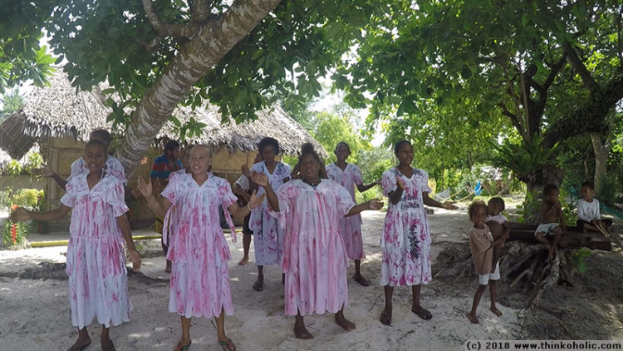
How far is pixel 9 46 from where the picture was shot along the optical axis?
442 cm

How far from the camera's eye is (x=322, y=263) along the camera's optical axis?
334cm

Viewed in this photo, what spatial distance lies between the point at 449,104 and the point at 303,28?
4.43 metres

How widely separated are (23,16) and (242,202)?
10.8ft

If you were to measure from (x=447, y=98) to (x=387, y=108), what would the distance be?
4279 mm

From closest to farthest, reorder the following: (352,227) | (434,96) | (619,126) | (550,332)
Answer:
(550,332), (352,227), (434,96), (619,126)

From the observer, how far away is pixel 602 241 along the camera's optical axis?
4.48 meters

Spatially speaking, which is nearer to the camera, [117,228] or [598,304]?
[117,228]

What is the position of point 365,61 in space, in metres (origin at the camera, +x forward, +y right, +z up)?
(4.44, 0.63, 1.32)

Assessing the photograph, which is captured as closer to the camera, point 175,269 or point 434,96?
point 175,269

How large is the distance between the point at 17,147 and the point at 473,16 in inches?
435

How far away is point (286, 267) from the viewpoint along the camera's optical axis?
135 inches

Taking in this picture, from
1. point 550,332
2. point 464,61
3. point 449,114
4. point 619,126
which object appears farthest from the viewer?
point 619,126

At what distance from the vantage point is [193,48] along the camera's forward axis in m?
3.49

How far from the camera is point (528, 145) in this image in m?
5.81

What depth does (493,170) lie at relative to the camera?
25.4 meters

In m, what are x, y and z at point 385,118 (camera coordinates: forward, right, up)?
(9.68, 1.87, 1.44)

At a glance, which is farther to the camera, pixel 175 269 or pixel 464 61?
pixel 464 61

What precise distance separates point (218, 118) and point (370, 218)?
5668mm

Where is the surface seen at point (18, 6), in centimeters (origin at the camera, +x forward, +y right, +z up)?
(316, -242, 140)

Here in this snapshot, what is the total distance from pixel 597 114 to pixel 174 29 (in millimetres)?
6006

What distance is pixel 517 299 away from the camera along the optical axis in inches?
171

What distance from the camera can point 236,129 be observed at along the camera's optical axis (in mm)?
10391
